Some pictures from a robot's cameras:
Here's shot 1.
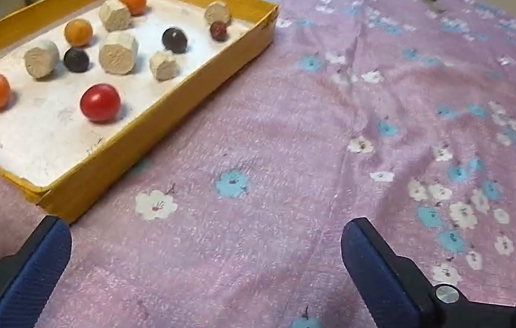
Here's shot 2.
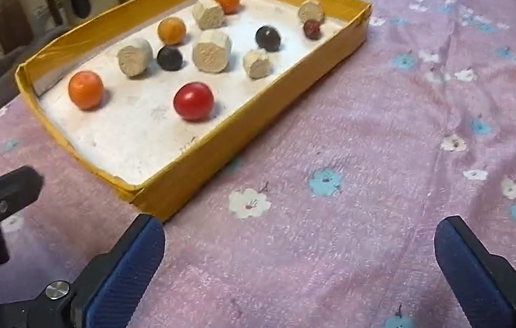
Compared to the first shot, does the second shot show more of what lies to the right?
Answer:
no
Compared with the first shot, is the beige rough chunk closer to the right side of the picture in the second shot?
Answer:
yes
